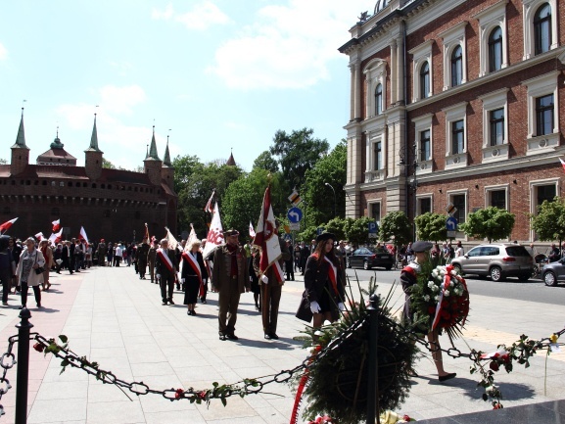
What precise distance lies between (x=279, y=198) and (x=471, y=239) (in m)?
48.4

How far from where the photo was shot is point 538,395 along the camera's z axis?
5914 mm

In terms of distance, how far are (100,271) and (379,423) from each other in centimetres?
3329

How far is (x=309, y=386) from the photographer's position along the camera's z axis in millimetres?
4045

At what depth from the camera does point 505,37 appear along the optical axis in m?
29.7

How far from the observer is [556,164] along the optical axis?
26307 millimetres

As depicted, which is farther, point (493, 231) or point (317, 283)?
point (493, 231)

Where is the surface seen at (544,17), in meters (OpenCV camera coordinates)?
(13.75, -10.21, 27.57)

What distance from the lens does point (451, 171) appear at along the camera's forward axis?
3347 centimetres

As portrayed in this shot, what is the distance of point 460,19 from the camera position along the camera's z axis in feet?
108

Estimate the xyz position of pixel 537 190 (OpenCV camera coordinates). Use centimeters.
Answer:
(1342, -114, 2775)

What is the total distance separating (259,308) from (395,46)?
99.1ft

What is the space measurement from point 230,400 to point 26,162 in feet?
257

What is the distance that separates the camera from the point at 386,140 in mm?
39779

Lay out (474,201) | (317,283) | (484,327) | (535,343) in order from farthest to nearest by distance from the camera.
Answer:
(474,201), (484,327), (317,283), (535,343)

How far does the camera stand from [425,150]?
36792 mm

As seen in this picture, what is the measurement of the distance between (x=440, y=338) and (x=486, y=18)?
2723 centimetres

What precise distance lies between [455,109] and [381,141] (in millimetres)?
7634

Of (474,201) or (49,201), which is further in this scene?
(49,201)

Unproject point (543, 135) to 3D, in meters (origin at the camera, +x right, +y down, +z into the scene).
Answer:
(13.50, -3.94, 27.17)

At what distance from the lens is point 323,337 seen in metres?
4.17

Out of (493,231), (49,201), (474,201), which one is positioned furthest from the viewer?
(49,201)

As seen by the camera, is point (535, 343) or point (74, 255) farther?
point (74, 255)
